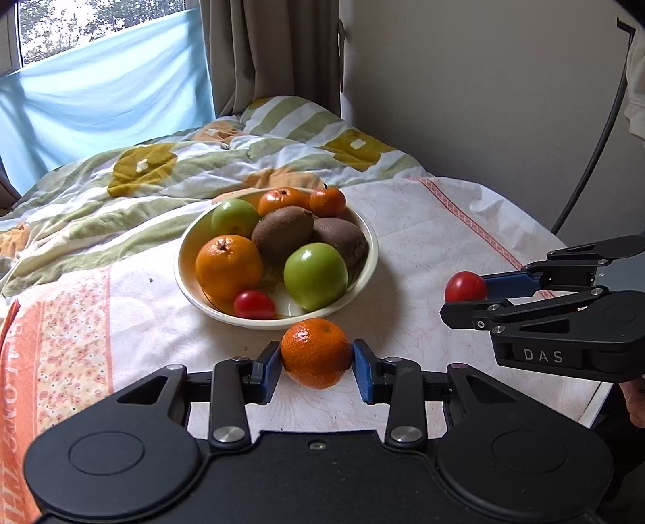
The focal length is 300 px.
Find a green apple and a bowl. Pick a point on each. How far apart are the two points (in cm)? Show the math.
Green apple: at (317, 277), depth ≈ 23.5 cm
Bowl: at (198, 233), depth ≈ 30.6 cm
Difference across the image ≈ 13.8 cm
Depth difference = 30.6 - 23.5 = 7.1 cm
Total distance = sqrt(difference across the image^2 + depth difference^2) = sqrt(13.8^2 + 7.1^2) = 15.5 cm
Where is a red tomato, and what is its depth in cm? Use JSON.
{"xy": [464, 286], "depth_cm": 18.8}
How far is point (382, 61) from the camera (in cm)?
96.7
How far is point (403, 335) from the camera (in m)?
0.257
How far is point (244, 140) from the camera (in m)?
0.942
